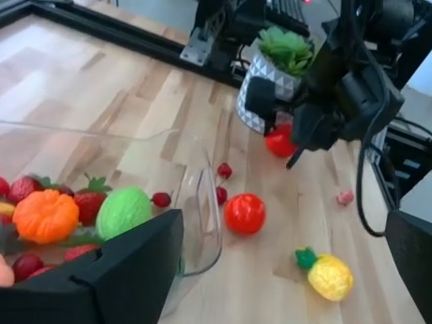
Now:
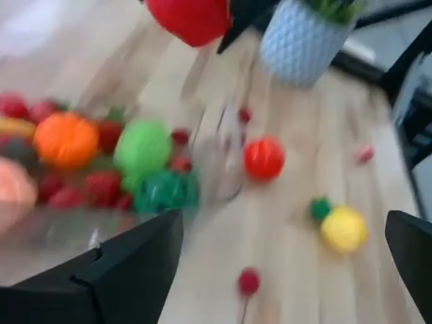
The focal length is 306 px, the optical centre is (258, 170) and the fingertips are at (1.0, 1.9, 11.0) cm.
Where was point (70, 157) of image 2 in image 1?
[49, 234]
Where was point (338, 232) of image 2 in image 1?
[325, 281]
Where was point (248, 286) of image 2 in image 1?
out of view
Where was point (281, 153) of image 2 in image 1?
[263, 206]
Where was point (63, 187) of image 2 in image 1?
[42, 266]
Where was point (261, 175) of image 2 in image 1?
[243, 230]
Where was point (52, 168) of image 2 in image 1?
[31, 246]
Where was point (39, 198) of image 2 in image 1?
[16, 279]
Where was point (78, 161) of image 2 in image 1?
[58, 237]
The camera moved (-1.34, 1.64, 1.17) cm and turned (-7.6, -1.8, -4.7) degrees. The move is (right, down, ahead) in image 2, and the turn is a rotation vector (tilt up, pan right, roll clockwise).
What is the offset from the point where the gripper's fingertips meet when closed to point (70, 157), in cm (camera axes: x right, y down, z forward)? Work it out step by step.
In image 1: (49, 234)
Lens distortion: small
Corrected for the turn = (49, 234) rotated by (7.6, 1.8, 4.7) degrees = (63, 175)
Parallax in y = 175 - 157 = 18 px
Pixels from centre = 175 - 170 = 5 px
Depth = (focal length × move down - pixels from centre × move ahead) / parallax = (306 × 1.64 - 5 × 1.17) / 18 = (501.84 - 5.85) / 18 = 495.99 / 18 = 27.6 cm
Right of the camera ≈ -17.2 cm
Down from the camera ≈ -1.1 cm
Offset = (right, down, depth) - fingertips = (-17.2, -1.1, 27.6) - (1.0, 1.9, 11.0) = (-18.2, -3.0, 16.6) cm
Between the fingers? no
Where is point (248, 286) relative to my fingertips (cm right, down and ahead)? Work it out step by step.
In image 1: out of view, so can't triangulate
Depth ≈ 29.4 cm
Right of the camera = (x - centre x) × depth / focal length = (248 - 258) × 29.4 / 306 = -1.0 cm
Down from the camera = (y - centre y) × depth / focal length = (286 - 170) × 29.4 / 306 = 11.1 cm
Offset = (right, down, depth) - fingertips = (-1.0, 11.1, 29.4) - (1.0, 1.9, 11.0) = (-2.0, 9.2, 18.4) cm
Between the fingers? no
